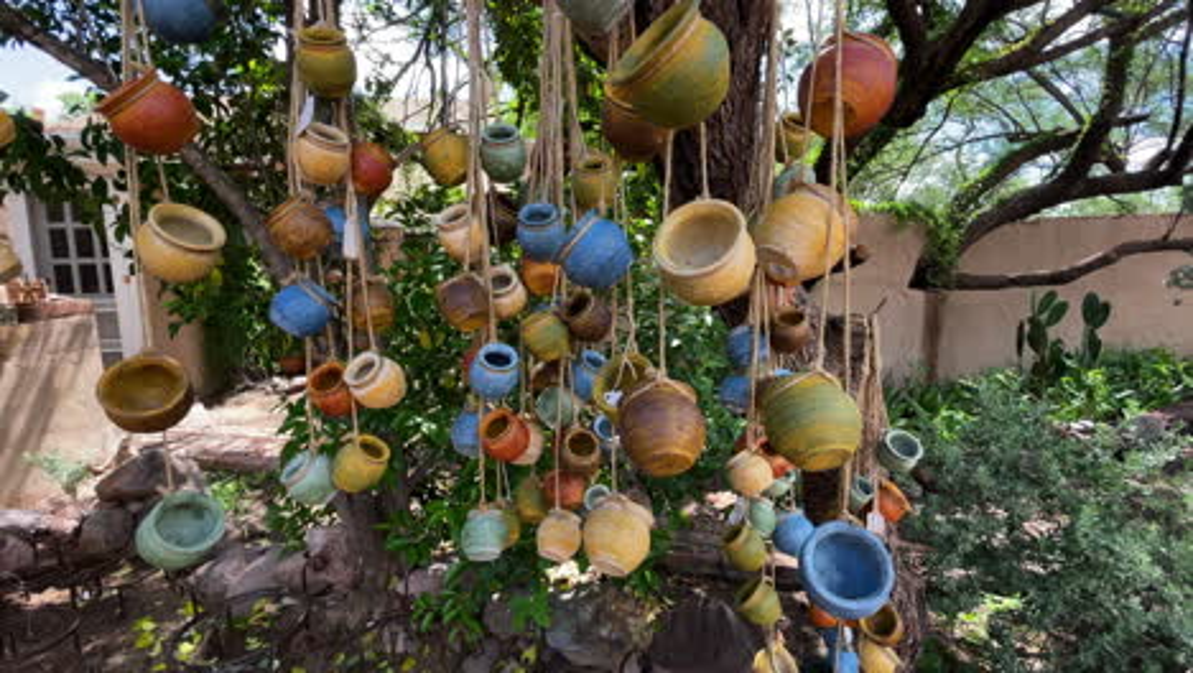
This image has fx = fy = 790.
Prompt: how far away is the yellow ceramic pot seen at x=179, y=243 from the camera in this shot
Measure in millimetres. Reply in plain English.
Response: I'd estimate 1060 mm.

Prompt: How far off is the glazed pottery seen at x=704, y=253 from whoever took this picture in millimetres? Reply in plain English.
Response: It's 938 mm away.

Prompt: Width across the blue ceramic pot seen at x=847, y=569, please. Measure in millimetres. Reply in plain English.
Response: I'd estimate 120 mm.

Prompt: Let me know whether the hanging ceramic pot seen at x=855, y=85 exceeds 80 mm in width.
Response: yes

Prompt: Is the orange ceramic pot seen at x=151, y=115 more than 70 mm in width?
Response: yes

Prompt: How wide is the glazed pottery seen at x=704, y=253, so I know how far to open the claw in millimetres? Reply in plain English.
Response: I'd put it at 119 mm.

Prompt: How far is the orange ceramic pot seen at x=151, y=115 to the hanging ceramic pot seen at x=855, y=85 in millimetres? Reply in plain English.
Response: About 886 mm.

